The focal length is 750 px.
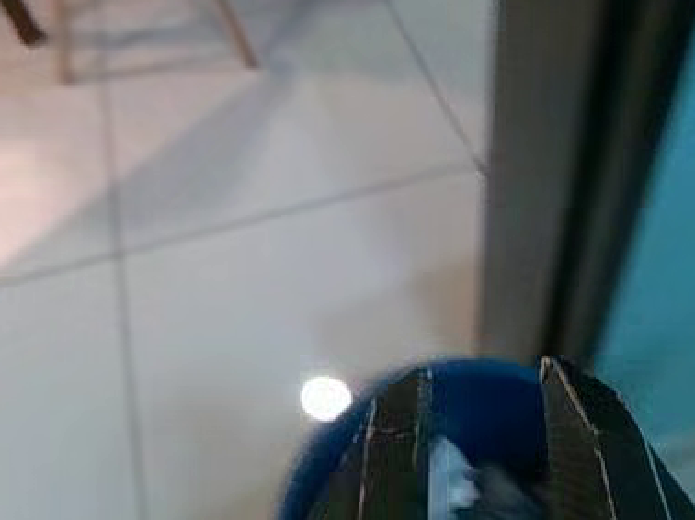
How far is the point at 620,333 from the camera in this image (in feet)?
1.789

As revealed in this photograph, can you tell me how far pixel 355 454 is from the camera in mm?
87

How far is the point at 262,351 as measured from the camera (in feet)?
3.152

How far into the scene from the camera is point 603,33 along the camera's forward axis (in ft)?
1.231

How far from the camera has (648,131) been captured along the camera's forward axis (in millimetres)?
382

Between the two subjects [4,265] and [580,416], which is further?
[4,265]

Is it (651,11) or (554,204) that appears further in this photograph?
(554,204)

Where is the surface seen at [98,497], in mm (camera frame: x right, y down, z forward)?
(-284, 273, 869)

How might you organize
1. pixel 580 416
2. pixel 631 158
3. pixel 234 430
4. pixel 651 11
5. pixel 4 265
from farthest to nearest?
pixel 4 265, pixel 234 430, pixel 631 158, pixel 651 11, pixel 580 416

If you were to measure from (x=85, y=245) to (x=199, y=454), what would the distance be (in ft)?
1.263

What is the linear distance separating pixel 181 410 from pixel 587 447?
886 millimetres

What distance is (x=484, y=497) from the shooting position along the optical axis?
1.978 ft

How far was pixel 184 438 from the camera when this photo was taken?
2.954 ft

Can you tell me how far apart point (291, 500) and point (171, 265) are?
581 mm

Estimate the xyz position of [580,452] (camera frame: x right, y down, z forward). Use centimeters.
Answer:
(2.7, 2.2, 8.4)

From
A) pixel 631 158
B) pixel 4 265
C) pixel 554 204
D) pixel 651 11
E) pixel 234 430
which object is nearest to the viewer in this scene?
pixel 651 11

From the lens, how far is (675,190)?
1.386 feet

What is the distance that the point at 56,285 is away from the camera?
1059mm

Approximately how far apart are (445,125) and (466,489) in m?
0.702

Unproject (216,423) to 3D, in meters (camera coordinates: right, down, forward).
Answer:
(-0.156, 0.197, 0.907)

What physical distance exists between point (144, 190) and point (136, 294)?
7.77 inches

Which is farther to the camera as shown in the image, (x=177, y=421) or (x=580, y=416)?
(x=177, y=421)

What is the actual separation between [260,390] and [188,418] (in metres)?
0.091
